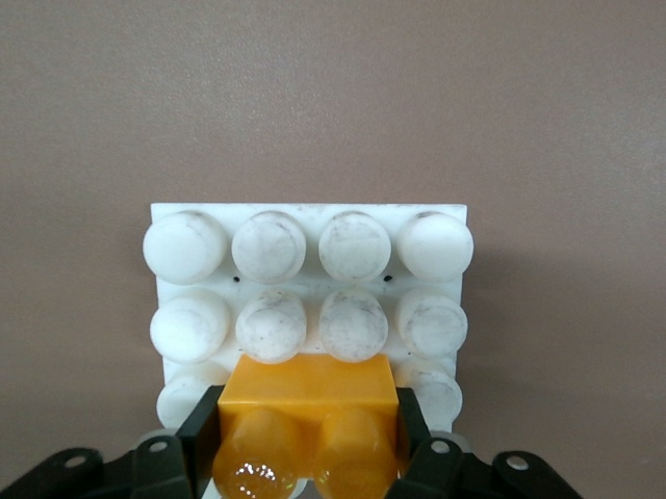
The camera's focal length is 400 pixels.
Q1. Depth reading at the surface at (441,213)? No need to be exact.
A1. Estimated at 16 cm.

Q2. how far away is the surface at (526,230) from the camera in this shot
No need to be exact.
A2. Looks like 18 cm.

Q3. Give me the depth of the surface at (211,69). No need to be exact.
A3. The depth is 16 cm.

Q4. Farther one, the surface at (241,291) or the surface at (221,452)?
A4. The surface at (241,291) sits farther back.

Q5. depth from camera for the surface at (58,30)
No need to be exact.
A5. I'd estimate 15 cm.

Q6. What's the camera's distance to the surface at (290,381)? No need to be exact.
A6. Close to 14 cm.

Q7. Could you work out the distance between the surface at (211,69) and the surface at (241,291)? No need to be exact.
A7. Roughly 9 cm in a straight line.

